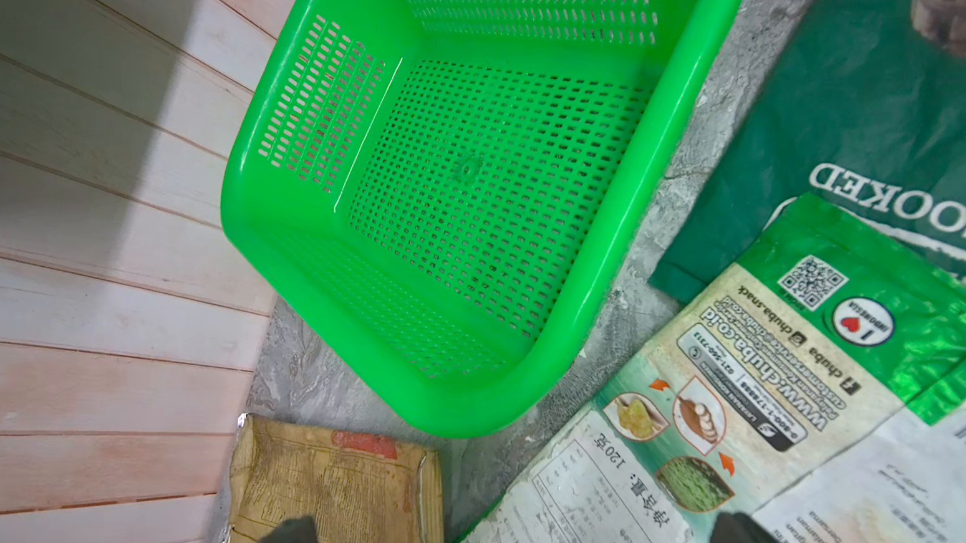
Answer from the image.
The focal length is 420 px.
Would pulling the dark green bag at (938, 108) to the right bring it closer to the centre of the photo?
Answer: no
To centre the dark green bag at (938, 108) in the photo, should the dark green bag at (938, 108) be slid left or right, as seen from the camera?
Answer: left
